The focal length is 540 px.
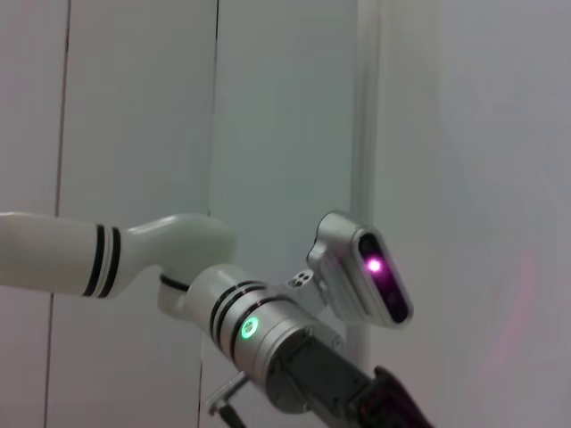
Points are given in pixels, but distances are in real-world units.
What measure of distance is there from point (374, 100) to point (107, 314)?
2.764ft

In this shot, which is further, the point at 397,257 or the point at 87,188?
the point at 87,188

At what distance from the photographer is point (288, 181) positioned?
1.390 metres

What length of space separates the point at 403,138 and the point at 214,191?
0.527 m

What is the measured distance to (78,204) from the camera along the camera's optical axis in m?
1.392

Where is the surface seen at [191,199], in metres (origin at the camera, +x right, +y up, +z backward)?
(-0.260, 0.044, -1.401)

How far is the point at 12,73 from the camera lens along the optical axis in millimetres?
1380

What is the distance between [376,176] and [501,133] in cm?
54.6

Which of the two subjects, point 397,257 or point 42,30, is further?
point 42,30

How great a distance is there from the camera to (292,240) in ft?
4.539

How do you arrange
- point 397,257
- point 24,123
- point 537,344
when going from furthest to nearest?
point 24,123 > point 397,257 > point 537,344

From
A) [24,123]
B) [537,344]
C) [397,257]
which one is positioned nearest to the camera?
[537,344]

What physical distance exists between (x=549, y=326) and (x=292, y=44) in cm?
101.2

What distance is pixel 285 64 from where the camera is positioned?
1403mm

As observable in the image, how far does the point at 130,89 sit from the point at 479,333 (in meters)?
1.057

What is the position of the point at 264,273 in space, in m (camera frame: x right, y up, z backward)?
(-0.070, -0.146, -1.383)

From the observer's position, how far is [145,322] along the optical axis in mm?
1354

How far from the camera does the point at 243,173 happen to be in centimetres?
139.8

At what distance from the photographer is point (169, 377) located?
134.0 centimetres

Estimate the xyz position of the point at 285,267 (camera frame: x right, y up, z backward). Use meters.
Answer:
(-0.015, -0.130, -1.381)

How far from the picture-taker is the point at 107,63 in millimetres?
1408

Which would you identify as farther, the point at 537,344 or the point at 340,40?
the point at 340,40

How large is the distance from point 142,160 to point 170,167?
0.076 m
